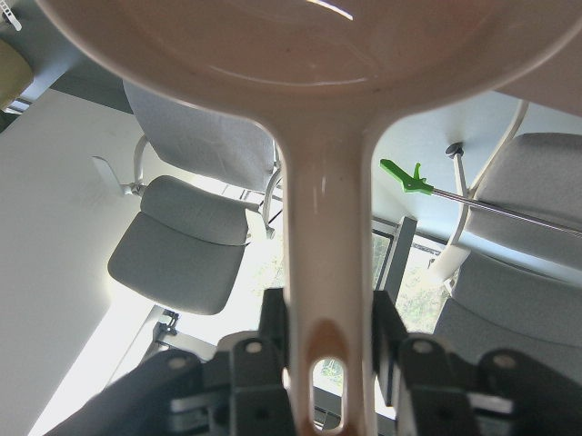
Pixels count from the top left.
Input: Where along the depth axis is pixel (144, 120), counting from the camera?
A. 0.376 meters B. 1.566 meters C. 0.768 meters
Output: B.
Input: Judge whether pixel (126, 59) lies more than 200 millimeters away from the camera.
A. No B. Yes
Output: A.
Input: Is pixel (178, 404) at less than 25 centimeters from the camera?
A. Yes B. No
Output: A.
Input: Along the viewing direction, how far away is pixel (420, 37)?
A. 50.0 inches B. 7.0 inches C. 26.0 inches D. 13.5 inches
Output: B.
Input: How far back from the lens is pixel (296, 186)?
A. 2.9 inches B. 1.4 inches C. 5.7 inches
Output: C.
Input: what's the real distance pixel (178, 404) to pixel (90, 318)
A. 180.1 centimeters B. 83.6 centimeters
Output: A.
